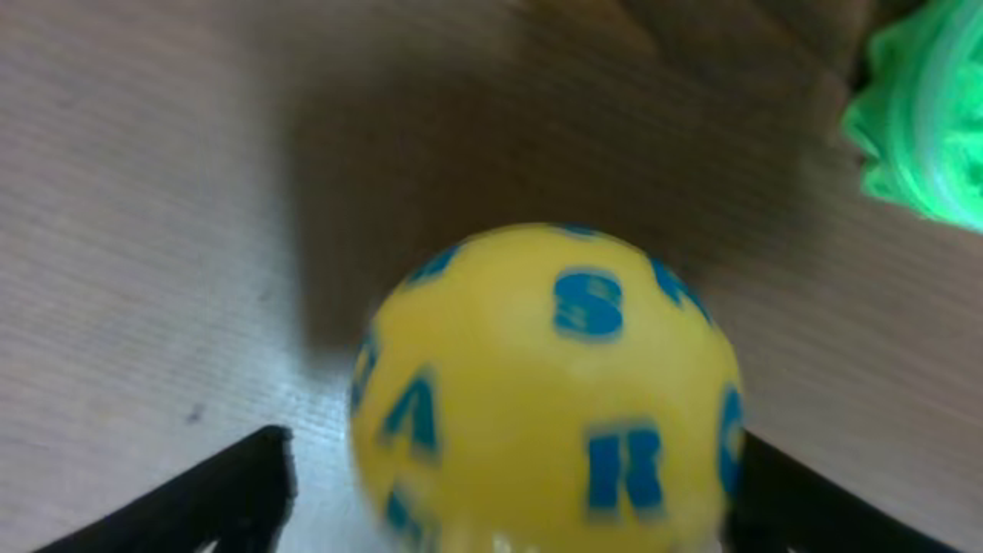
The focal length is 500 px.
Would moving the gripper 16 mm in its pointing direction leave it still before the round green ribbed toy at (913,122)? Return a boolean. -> true
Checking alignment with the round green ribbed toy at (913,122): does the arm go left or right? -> right
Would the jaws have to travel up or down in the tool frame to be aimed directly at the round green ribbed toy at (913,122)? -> up
